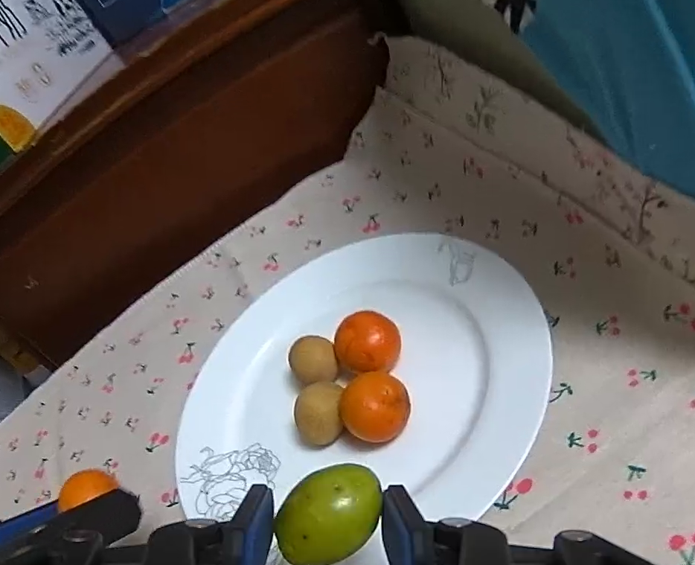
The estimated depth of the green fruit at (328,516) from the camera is 13.1 cm.
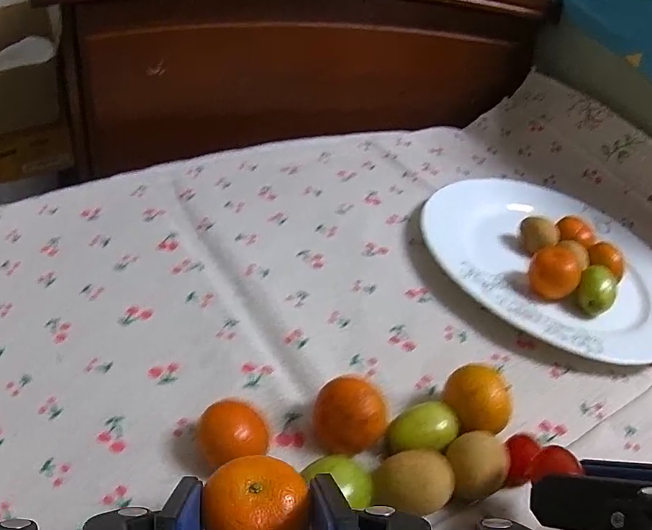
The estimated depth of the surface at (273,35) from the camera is 42.9 cm.
